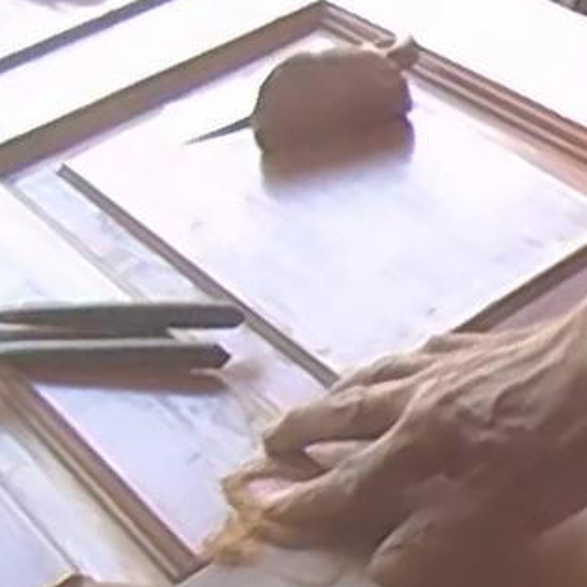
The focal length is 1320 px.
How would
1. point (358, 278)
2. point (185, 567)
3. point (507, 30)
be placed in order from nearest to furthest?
point (185, 567) → point (358, 278) → point (507, 30)

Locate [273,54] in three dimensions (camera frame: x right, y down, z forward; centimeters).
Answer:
(-1.3, -16.2, 92.1)

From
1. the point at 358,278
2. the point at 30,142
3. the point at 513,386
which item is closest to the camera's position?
the point at 513,386

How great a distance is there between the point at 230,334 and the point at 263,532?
0.442 feet

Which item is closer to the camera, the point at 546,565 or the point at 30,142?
the point at 546,565

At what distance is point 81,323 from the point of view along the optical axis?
686 millimetres

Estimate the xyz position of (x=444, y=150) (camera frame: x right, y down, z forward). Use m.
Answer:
(0.091, -0.086, 0.798)

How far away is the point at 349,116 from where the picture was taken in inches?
31.79

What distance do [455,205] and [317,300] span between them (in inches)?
4.26

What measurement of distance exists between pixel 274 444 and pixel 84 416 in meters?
0.10

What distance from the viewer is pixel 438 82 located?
842 mm

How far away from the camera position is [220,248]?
0.75m

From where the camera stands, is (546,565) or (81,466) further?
(81,466)

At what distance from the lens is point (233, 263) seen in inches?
28.96

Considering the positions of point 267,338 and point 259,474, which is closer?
point 259,474

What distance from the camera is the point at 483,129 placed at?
0.81 metres

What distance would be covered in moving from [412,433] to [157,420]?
160 millimetres

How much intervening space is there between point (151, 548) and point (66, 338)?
148 mm

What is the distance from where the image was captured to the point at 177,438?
62.3 cm

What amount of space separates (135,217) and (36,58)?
21.3cm

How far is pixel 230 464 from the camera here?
603 millimetres

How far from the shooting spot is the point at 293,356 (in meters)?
0.67

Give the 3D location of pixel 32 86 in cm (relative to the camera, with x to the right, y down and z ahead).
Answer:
(-17.3, -13.7, 91.8)
